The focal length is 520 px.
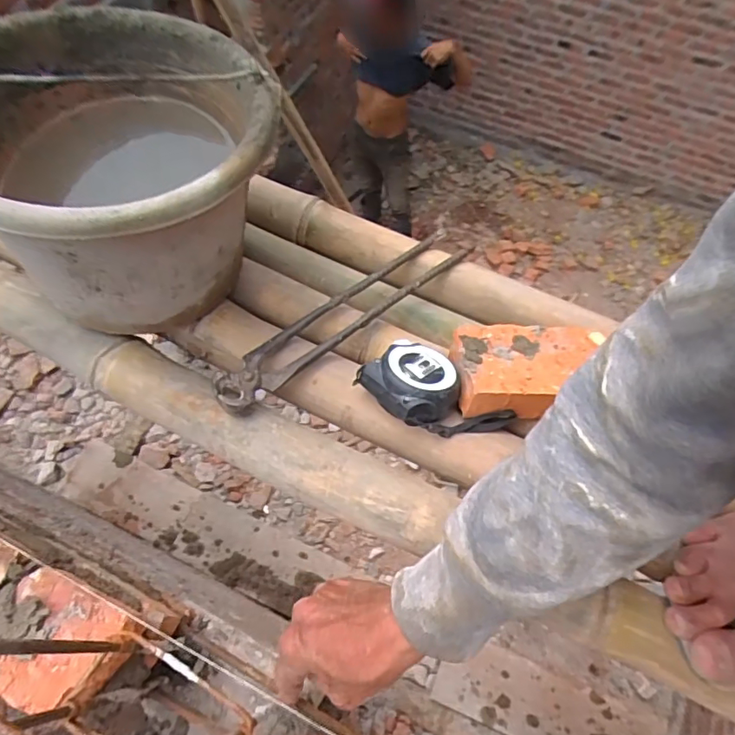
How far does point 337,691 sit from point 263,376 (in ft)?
0.860

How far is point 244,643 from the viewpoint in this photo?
1.673 feet

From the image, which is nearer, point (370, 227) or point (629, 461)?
point (629, 461)

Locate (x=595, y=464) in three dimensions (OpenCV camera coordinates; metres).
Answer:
(0.132, 0.056, 0.299)

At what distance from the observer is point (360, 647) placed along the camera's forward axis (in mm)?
377

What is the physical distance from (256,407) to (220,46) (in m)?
0.336

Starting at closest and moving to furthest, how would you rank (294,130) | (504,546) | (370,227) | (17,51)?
(504,546) → (17,51) → (370,227) → (294,130)

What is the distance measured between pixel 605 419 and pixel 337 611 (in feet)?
0.818

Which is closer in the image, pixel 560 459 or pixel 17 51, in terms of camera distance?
pixel 560 459

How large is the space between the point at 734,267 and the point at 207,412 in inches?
15.78

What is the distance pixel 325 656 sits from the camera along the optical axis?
37.7 cm

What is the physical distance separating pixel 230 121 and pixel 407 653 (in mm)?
494

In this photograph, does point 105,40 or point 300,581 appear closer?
point 105,40

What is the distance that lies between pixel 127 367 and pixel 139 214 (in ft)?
0.657

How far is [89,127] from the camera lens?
0.531 meters

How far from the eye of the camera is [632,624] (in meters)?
0.403

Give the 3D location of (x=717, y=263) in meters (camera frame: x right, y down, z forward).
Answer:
(0.155, -0.046, 0.229)

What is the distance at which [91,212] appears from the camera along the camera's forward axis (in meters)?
0.323

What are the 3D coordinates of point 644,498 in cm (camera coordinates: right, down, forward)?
(15.6, 7.4, 29.1)

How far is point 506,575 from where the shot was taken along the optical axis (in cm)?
32.7

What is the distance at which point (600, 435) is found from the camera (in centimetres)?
30.1

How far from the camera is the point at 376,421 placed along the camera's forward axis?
48.5 centimetres

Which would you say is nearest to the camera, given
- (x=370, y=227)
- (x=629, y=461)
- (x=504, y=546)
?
(x=629, y=461)
